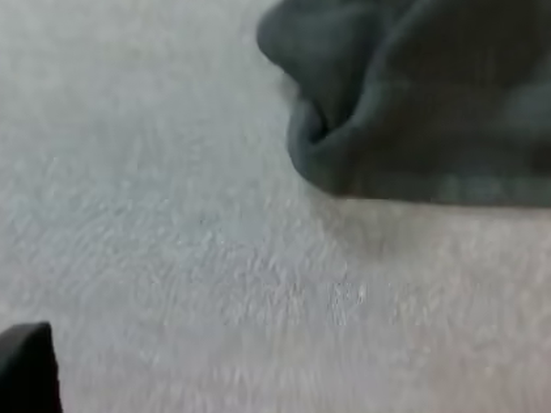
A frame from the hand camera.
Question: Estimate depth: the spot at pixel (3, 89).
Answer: 22.6 in, roughly.

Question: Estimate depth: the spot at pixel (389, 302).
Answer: 17.1 in, roughly.

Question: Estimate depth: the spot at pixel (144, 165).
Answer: 20.3 in, roughly.

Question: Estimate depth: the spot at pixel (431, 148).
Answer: 18.6 in, roughly.

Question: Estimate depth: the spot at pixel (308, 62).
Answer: 20.1 in, roughly.

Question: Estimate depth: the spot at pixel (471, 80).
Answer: 19.0 in, roughly.

